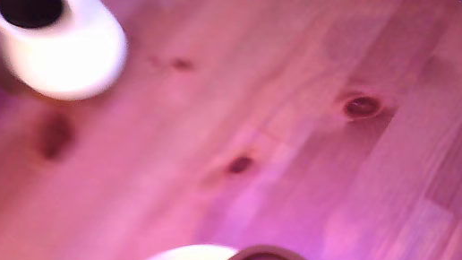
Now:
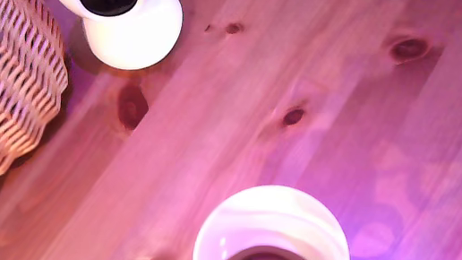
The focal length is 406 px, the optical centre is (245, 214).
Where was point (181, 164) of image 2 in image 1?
[108, 207]
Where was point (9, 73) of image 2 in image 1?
out of view
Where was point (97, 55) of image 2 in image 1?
[18, 75]
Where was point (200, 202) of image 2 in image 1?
[126, 253]
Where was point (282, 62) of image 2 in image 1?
[231, 106]
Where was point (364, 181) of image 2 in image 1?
[313, 241]
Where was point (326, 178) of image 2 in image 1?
[272, 235]
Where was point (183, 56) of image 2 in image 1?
[123, 89]
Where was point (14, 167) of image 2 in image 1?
out of view
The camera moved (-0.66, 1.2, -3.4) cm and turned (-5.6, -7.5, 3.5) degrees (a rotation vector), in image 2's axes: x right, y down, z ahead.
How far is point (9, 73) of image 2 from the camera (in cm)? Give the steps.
Same point in image 1: out of view, so can't triangulate
Depth by eye ~ 28.3 cm
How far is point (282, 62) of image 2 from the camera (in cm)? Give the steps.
Same point in image 1: (231, 106)
Lens distortion: small
With the camera's turn undone = (231, 106) rotated by (5.6, 7.5, -3.5) degrees = (277, 61)
Parallax in x = 277 - 282 = -5 px, too small to triangulate
Depth by eye ~ 33.7 cm
